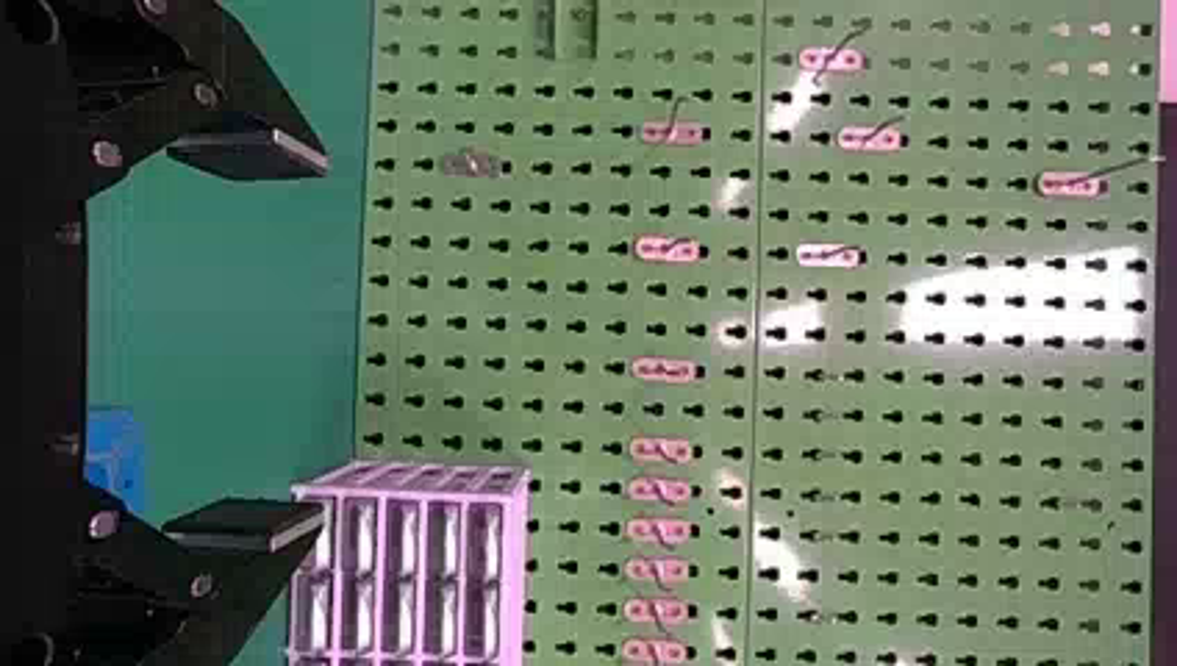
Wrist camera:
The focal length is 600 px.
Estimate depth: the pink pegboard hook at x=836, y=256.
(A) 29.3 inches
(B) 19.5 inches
(A)
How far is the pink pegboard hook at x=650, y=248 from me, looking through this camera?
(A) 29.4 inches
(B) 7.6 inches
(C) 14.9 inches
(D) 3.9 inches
(A)
